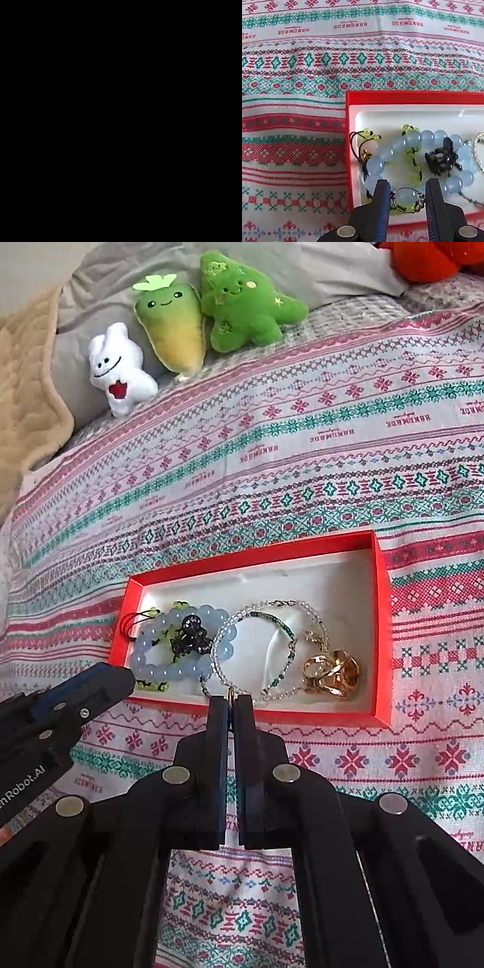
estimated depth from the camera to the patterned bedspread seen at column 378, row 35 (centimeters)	26.3
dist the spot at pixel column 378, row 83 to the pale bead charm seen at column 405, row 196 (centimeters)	12.0
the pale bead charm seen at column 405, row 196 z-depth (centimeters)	14.0
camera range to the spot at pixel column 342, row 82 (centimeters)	22.6
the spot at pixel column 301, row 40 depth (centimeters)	25.2
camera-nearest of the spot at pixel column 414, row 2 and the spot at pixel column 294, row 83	spot at pixel column 294, row 83
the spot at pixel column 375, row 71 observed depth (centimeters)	23.2
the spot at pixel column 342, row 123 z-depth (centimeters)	21.3
